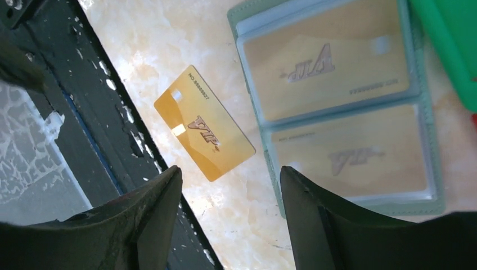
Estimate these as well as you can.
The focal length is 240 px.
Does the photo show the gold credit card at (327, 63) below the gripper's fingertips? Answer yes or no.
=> no
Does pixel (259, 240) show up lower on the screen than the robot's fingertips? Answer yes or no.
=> yes
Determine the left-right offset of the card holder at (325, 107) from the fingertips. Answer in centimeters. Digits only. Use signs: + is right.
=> +5.9
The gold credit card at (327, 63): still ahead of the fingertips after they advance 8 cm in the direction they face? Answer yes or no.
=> no
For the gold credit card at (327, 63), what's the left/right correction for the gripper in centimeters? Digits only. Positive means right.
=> +5.8
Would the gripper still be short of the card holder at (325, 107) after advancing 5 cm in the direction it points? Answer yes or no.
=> no
